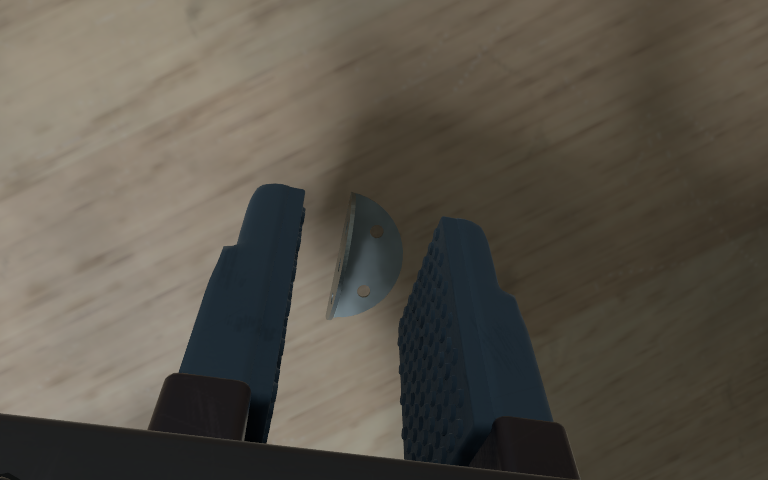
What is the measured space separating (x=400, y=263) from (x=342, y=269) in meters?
0.026

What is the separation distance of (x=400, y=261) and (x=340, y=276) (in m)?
0.026

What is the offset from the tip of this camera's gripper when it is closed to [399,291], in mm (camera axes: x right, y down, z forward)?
(11, 10, 41)

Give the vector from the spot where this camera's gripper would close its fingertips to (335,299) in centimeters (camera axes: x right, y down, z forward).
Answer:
(-0.7, 1.0, 2.1)

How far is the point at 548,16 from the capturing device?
0.158 m

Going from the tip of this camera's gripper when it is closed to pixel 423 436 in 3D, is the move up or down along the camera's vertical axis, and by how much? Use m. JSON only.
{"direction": "down", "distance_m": 0.031}

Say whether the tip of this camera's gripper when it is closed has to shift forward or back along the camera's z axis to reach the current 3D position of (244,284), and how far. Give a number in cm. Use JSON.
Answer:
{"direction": "back", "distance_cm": 4.0}

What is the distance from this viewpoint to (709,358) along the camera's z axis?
19.1 cm

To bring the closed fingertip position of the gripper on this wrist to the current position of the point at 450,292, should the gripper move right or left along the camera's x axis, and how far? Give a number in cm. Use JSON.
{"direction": "right", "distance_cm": 1.9}

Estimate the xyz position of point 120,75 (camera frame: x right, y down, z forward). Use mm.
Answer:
(-70, -44, 149)

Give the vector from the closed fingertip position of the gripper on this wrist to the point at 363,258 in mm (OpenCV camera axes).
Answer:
(0, 0, 36)

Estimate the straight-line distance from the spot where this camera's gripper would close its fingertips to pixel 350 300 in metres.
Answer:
0.041

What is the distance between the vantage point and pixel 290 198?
4.44 inches

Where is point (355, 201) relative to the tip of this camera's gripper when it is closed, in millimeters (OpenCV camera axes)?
(-2, -17, 26)

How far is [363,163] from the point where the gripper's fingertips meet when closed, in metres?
0.042

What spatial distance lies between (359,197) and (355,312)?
0.117 ft

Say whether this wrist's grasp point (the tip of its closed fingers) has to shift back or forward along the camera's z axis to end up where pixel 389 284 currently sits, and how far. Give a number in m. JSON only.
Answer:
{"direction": "forward", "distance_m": 0.039}

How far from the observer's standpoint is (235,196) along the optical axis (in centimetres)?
16.0

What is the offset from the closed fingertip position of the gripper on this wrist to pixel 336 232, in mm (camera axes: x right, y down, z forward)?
(-8, -8, 35)

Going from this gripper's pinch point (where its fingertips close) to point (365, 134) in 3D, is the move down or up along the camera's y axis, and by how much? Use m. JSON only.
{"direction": "up", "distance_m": 0.036}
